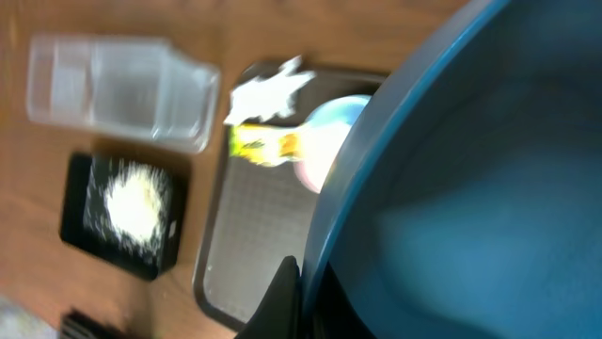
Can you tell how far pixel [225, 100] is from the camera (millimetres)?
501 mm
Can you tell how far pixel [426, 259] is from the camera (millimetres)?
130 mm
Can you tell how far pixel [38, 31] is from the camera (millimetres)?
714 mm
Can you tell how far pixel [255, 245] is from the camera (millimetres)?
471 mm
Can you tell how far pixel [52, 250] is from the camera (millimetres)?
674 mm
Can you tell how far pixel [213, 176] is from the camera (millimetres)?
507 mm
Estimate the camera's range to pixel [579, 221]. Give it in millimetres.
130 mm
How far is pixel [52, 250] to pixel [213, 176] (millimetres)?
472 mm
